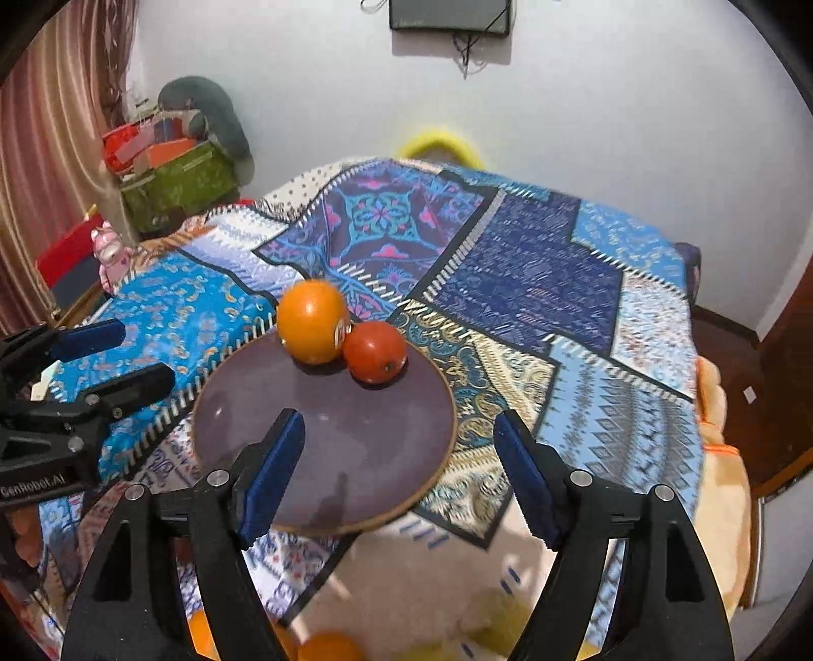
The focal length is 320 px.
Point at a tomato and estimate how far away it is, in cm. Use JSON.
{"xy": [374, 353], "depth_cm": 23.4}
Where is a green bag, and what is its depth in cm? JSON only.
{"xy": [173, 187], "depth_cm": 95.0}
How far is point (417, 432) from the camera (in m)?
0.210
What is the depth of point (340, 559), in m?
0.155
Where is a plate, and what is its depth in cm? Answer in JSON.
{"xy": [355, 457], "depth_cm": 20.0}
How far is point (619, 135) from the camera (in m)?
0.737
